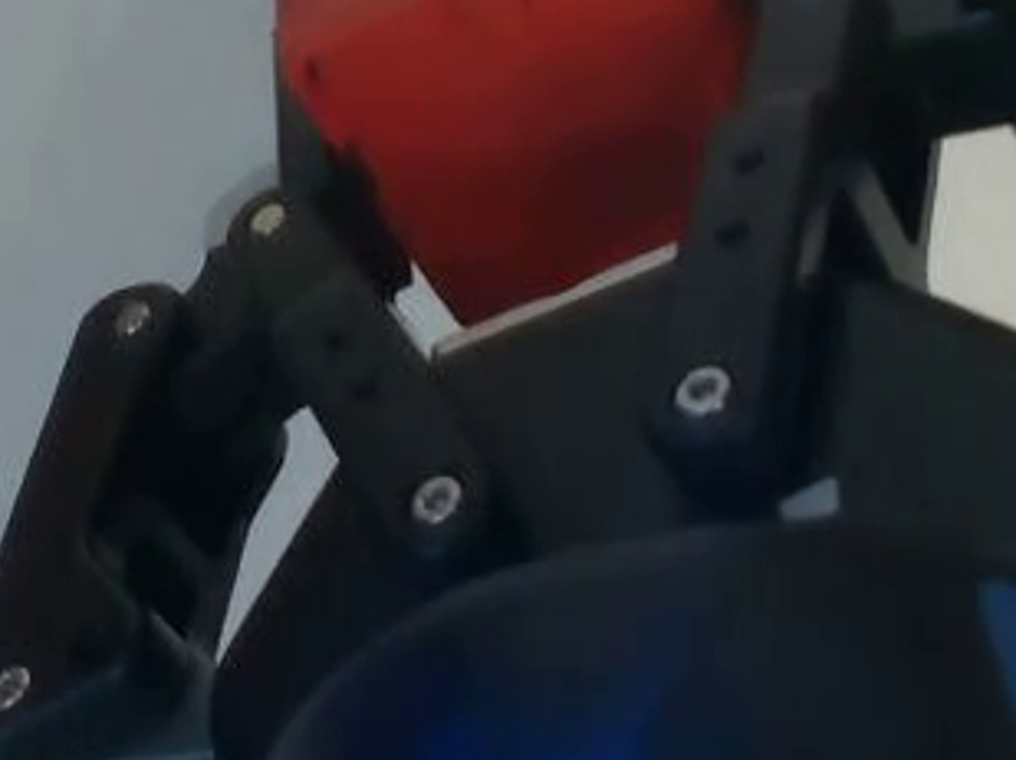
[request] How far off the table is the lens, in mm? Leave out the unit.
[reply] 351
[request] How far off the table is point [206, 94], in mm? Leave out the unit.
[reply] 0
